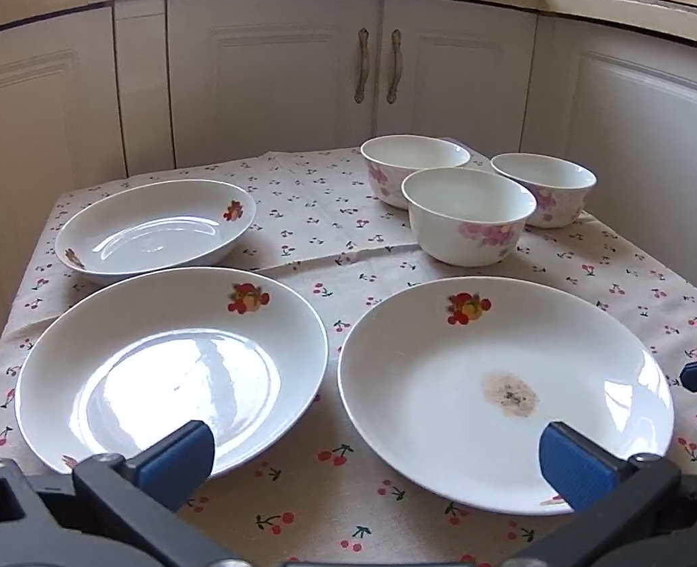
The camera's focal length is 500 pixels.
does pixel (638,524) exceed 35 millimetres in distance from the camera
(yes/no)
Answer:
yes
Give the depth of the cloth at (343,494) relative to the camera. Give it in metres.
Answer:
0.223 metres
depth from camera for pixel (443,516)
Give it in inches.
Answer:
8.3 inches
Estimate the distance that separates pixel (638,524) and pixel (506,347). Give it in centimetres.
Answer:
24.5 centimetres
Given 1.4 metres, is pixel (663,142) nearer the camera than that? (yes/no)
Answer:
yes
